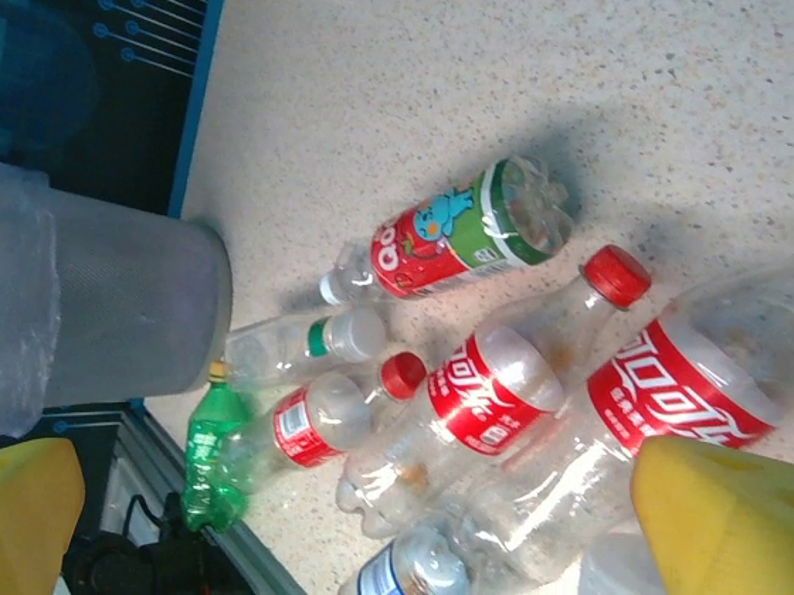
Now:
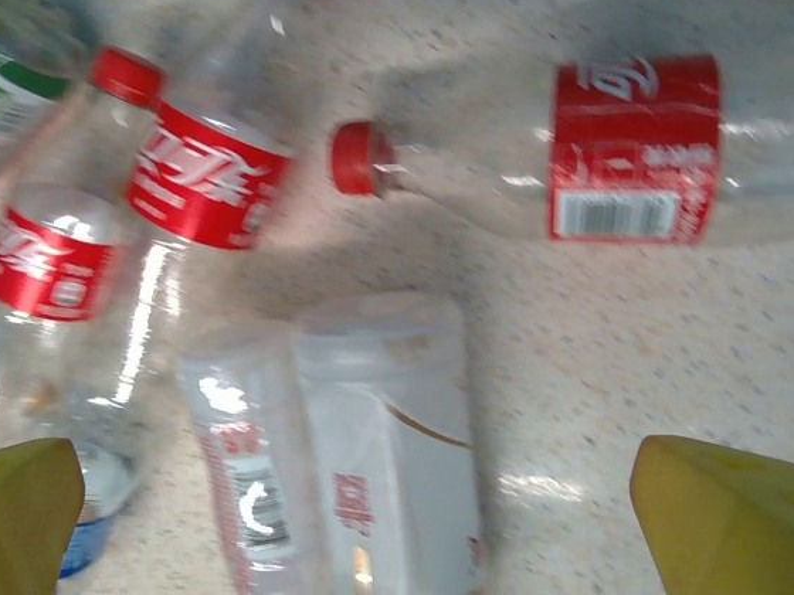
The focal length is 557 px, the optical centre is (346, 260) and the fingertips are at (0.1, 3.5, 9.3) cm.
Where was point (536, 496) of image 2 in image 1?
out of view
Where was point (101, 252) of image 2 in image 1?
[536, 415]
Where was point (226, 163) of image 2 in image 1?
[716, 421]
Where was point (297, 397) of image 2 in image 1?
out of view
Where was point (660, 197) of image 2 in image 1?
out of view
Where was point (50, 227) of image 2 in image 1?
[503, 381]
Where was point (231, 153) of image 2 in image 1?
[728, 416]
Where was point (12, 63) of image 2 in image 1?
[517, 236]
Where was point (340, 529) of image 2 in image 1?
out of view
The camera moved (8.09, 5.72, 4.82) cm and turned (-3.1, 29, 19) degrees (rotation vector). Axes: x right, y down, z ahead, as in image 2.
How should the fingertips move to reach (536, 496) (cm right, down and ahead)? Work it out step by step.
Same point in image 1: out of view, so can't triangulate
Depth by eye ≈ 24.2 cm
Right of the camera ≈ 8.3 cm
Down from the camera ≈ 10.4 cm
Offset = (right, down, depth) - fingertips = (8.3, 10.4, 24.2) - (0.1, 3.5, 9.3) = (8.2, 6.9, 14.9) cm
Would closing now pinch that exact spot? no
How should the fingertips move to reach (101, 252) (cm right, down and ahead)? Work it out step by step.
Same point in image 1: (536, 415)
Lens distortion: small
Corrected for the turn = (536, 415) rotated by (3.1, -29, -19) degrees = (283, 355)
Parallax in x = 283 - 101 = 182 px
Pixels from centre = 283 - 346 = -63 px
Depth = (focal length · move right - pixels from centre · move ahead) / parallax = (557 · 8.09 - (-63) · 4.82) / 182 = (4506.13 - (-303.66)) / 182 = 4809.79 / 182 = 26.4 cm
Right of the camera = (x - centre x) · depth / focal length = (101 - 346) · 26.4 / 557 = -11.6 cm
Down from the camera = (y - centre y) · depth / focal length = (252 - 260) · 26.4 / 557 = -0.4 cm
Offset = (right, down, depth) - fingertips = (-11.6, -0.4, 26.4) - (0.1, 3.5, 9.3) = (-11.7, -3.9, 17.1) cm
Would closing now pinch that exact spot? no
